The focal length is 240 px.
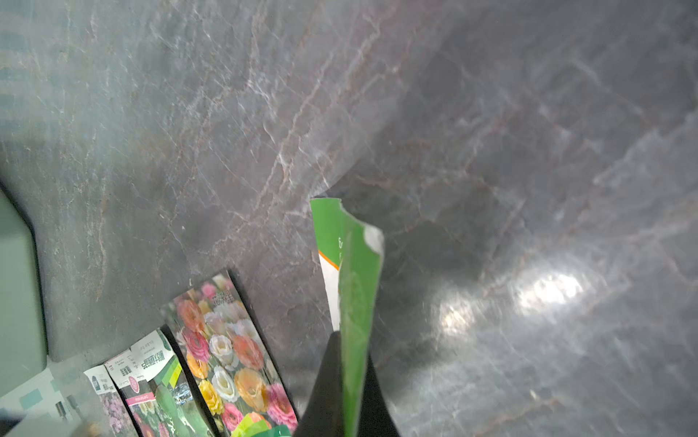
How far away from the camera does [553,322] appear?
99 mm

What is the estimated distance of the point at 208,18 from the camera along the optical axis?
15.0cm

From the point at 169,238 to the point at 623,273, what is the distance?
28.8 centimetres

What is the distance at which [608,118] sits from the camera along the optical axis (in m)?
0.08

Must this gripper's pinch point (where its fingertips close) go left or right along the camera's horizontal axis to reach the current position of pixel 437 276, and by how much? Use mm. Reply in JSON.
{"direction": "right", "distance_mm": 44}

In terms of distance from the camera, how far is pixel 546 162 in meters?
0.09

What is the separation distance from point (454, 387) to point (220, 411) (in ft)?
0.76

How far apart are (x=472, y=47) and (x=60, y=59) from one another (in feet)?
1.24

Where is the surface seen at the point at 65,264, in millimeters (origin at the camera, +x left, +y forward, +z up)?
(412, 361, -73)

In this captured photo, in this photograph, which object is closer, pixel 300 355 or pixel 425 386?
pixel 425 386

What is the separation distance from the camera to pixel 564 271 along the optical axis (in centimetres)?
9.4

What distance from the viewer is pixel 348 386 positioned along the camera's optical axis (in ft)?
0.22

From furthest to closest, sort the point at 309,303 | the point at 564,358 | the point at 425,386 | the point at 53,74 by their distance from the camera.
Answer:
the point at 53,74
the point at 309,303
the point at 425,386
the point at 564,358

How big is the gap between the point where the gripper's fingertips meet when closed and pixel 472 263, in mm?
65

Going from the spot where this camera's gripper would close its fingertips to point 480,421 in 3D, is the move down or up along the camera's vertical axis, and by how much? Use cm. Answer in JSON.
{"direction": "down", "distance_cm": 4.6}

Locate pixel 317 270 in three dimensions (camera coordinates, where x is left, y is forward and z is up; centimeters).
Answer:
(1.6, 14.9, -3.3)

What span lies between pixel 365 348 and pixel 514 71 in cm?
10.7

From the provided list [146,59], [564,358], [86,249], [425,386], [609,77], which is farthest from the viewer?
[86,249]

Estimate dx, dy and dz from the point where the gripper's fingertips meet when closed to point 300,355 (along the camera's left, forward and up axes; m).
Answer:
(0.031, 0.076, -0.043)

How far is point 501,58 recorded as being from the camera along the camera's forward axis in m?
0.09

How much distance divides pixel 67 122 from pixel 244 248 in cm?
27.4

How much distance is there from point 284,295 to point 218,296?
0.07 meters

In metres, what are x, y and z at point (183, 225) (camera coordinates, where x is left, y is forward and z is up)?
(0.134, 0.205, -0.011)

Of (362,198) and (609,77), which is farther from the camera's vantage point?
(362,198)

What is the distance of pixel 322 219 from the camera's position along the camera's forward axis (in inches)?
5.44

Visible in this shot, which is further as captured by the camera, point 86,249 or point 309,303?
point 86,249

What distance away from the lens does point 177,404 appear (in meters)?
0.28
